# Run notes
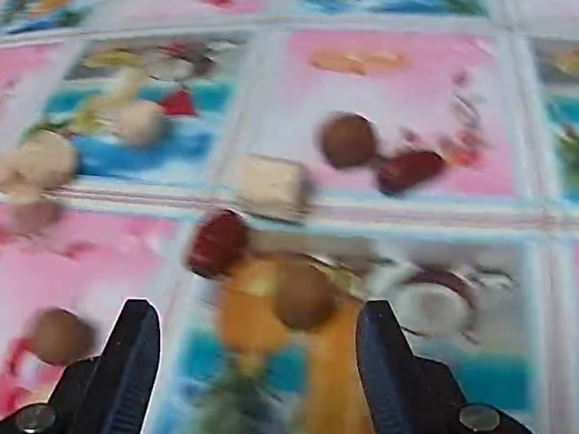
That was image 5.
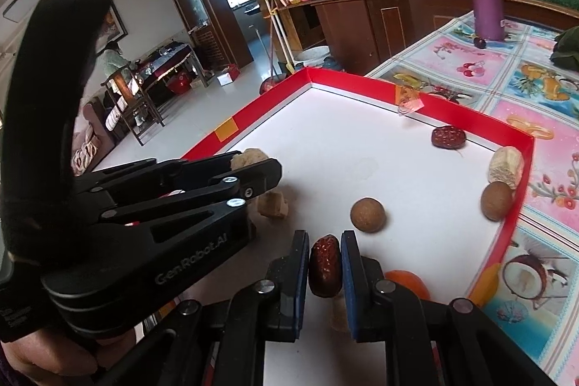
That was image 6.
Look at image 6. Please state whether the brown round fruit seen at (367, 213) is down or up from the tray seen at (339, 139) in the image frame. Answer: down
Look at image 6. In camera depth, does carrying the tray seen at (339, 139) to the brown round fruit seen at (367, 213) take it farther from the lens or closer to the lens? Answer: closer
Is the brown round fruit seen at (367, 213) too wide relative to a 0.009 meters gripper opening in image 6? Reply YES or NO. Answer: YES
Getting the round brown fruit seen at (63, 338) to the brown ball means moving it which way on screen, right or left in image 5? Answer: right
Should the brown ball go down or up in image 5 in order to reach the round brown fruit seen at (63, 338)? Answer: down
